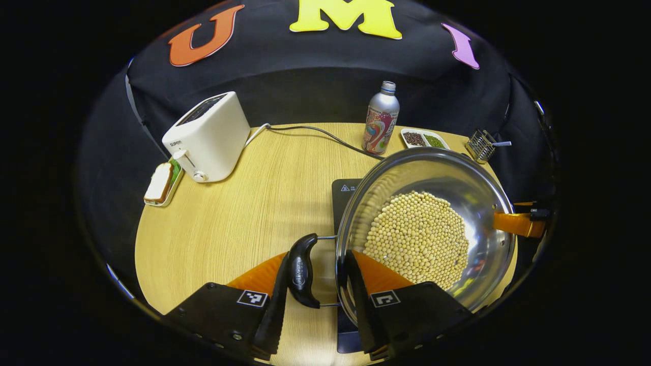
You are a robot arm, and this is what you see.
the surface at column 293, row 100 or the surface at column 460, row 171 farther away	surface at column 293, row 100
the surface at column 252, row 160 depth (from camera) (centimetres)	36.8
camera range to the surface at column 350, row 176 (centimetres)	32.8
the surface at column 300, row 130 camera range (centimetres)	43.0
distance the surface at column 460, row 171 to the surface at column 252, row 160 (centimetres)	42.6
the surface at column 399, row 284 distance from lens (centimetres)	8.0
